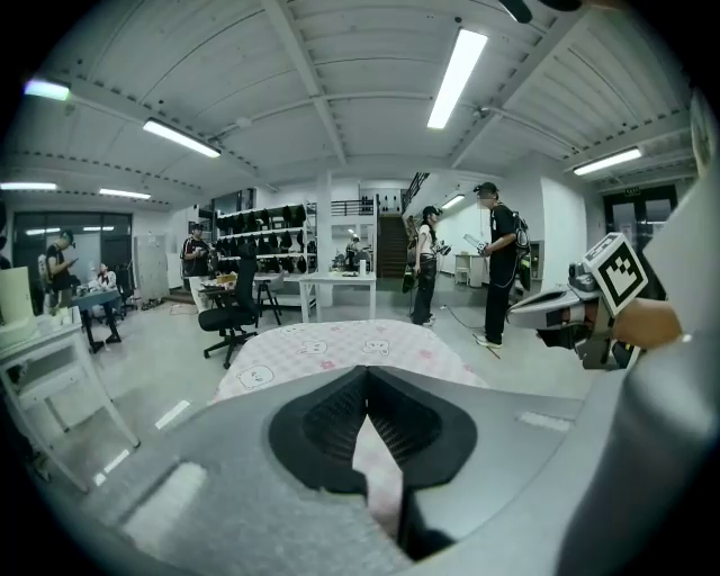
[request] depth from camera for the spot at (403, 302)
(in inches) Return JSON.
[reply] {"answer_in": 127.7}
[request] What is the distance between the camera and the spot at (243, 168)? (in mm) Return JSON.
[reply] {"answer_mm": 2447}
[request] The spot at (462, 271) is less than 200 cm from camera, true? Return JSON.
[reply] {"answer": false}
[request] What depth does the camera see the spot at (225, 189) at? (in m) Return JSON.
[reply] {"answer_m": 3.060}
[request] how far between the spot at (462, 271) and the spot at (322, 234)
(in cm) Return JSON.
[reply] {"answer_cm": 343.5}
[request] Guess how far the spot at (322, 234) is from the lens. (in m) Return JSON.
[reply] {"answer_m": 3.048}
